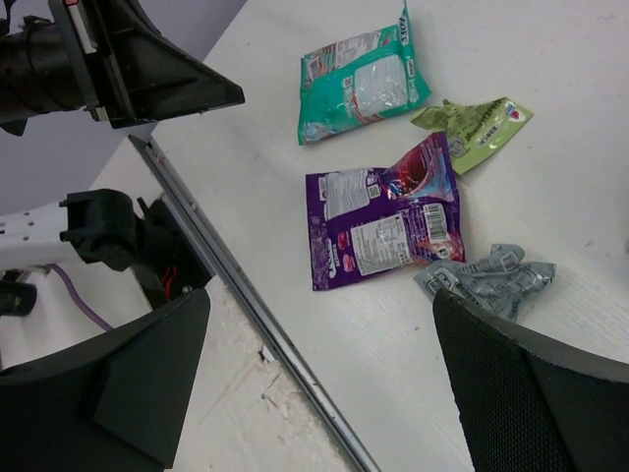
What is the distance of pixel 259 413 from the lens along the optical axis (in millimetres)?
423

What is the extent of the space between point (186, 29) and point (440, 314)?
0.717 metres

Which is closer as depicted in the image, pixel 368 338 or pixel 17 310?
pixel 368 338

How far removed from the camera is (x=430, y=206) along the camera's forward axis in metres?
0.350

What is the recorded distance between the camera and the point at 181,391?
120 mm

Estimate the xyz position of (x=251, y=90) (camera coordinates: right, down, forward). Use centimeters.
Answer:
(-10.8, -22.9, 58.4)

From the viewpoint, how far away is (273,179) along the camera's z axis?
0.512 meters

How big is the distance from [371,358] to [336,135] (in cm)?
26.5

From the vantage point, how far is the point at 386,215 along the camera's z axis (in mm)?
373

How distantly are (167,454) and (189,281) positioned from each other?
437mm

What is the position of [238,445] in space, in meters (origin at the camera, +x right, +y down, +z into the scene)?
(-0.094, 0.228, 0.429)

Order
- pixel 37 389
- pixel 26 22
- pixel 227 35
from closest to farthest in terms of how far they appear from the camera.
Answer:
pixel 37 389 < pixel 26 22 < pixel 227 35

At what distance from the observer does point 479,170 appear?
1.224 ft

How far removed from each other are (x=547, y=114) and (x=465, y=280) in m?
0.174

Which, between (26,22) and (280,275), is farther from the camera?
(280,275)

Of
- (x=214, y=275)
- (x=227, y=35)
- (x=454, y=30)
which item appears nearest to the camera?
(x=454, y=30)

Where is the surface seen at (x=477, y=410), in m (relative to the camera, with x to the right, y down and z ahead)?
(0.043, 0.047, 0.107)

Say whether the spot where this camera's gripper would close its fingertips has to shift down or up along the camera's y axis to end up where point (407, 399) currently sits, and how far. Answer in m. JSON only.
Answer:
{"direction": "down", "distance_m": 0.127}

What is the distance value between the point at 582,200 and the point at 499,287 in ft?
0.335

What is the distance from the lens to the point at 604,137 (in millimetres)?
325

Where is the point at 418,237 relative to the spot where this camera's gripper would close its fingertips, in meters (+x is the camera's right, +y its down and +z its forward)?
(0.088, -0.022, 0.202)

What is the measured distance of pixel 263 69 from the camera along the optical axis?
58.2cm

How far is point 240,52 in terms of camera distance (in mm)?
622

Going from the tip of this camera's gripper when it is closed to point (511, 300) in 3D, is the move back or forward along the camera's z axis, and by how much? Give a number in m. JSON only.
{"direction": "forward", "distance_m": 0.168}

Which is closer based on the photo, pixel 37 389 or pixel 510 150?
pixel 37 389

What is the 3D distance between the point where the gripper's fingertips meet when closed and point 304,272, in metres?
0.301

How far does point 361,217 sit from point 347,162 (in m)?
0.096
